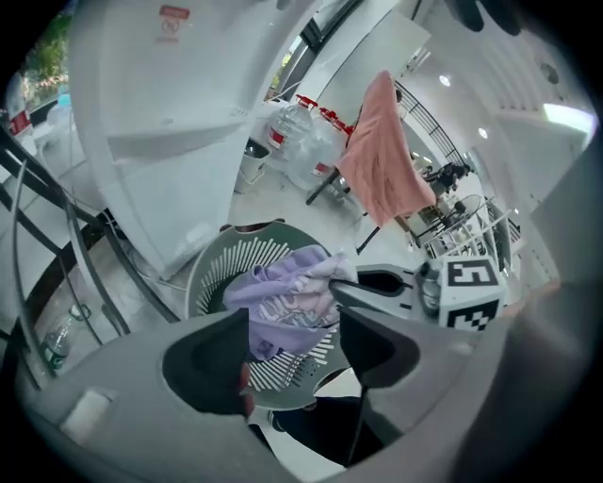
Say how far the spot at (186,178) is from the spot at (192,308). (Unit: millimetres)
Around 216 mm.
Distance of the spot at (332,168) from the lens (millimetres)?
Its depth is about 861 mm.
the depth at the spot at (186,178) (millimetres)?
Approximately 201 mm.
Tell me: the spot at (390,260) or the spot at (192,308), which is nearer the camera?
The spot at (192,308) sits closer.
What distance separates the spot at (334,116) from the camera (millimetres)?
Maybe 792 mm.
Find the depth of the spot at (421,179). (Unit: millimetres)
552 mm from the camera.
I want to know how far the spot at (224,184) is from the camera. (Unit: millimetres)
That's 332 mm.
If you stretched a string from the spot at (224,184) straight to the spot at (390,260), how long would it be (millimetres)?
Around 1441 mm.
